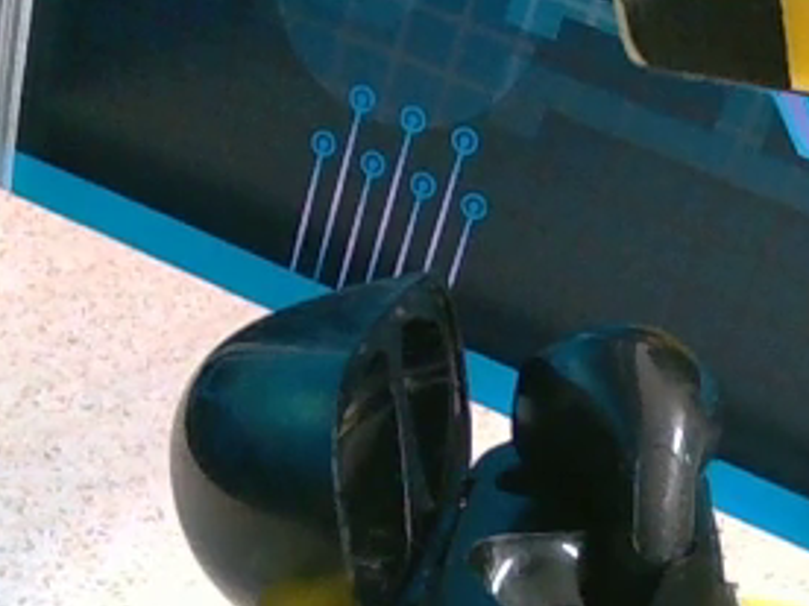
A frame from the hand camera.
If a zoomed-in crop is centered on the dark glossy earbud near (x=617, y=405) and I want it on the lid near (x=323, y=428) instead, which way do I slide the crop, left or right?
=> left
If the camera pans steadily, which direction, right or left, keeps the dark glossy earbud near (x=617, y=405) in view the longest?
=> right
